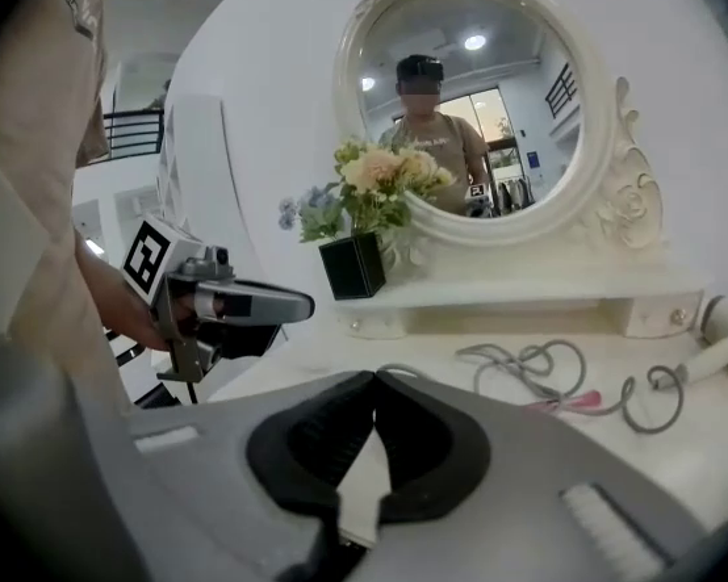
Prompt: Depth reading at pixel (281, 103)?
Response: 46.1 centimeters.

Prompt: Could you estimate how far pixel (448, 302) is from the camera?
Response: 29.6 centimeters.

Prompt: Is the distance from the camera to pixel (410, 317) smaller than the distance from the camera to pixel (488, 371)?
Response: Nope.

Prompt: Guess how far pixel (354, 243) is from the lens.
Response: 34.8 centimeters.

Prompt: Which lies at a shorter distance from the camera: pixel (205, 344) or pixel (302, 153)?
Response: Pixel (205, 344).

